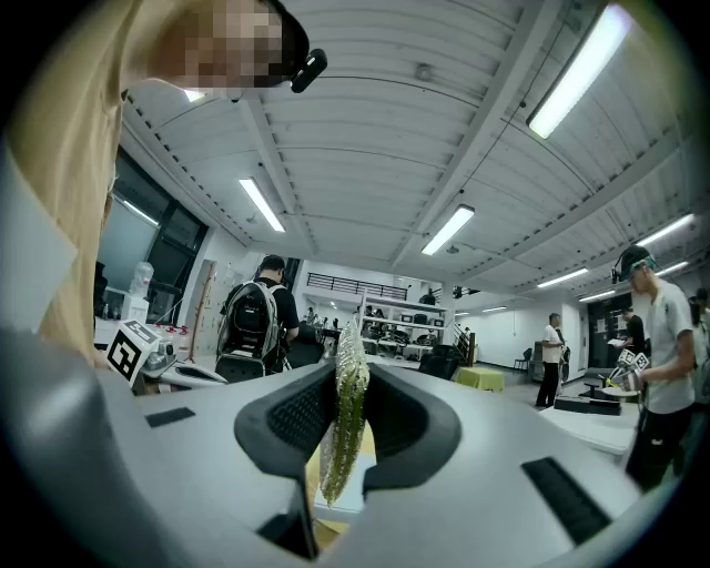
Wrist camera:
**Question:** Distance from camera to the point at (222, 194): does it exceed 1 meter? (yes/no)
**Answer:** Yes.

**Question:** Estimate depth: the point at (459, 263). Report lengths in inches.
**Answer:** Its depth is about 140.4 inches.

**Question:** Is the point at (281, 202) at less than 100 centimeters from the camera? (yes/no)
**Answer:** No.

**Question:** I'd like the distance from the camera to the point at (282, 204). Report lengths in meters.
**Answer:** 2.736 meters or so.

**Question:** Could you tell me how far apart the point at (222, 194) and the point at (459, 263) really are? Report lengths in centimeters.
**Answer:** Around 533.4 centimeters, point to point.

